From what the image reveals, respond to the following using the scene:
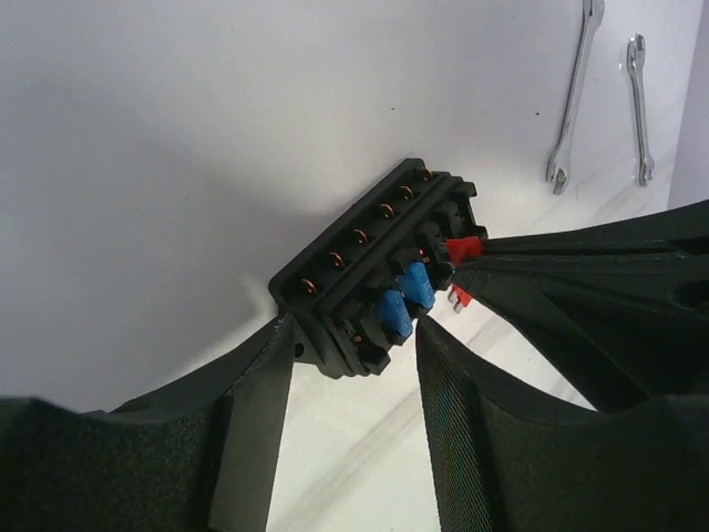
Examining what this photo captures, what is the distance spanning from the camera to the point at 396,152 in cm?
19.6

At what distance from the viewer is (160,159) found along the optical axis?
12.6 cm

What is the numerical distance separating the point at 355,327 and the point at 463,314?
0.126m

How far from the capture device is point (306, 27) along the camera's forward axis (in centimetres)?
15.4

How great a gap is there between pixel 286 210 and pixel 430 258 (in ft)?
0.208

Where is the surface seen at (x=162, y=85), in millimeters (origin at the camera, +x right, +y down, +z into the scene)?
(-55, -52, 123)

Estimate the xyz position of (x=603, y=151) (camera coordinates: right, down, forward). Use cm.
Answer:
(22.5, -10.6, 38.9)

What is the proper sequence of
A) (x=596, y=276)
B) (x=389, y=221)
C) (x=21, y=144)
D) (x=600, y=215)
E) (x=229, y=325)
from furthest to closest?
(x=600, y=215), (x=389, y=221), (x=229, y=325), (x=596, y=276), (x=21, y=144)

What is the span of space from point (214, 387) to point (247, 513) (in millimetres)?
33

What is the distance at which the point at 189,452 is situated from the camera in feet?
0.200

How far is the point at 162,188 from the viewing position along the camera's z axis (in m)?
0.128

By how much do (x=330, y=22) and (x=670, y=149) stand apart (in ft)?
1.969

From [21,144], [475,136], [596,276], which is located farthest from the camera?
[475,136]

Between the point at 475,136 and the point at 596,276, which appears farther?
the point at 475,136

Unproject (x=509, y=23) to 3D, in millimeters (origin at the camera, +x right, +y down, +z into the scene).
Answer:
(89, -141, 248)

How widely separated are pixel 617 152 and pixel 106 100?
44.6cm

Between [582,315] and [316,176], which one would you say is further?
[316,176]

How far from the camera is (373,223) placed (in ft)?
0.572

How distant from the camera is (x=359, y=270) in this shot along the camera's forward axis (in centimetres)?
15.6

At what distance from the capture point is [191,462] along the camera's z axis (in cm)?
6.2

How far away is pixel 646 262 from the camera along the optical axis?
0.392 feet

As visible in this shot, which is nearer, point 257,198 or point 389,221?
point 257,198

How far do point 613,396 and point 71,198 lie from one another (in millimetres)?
176
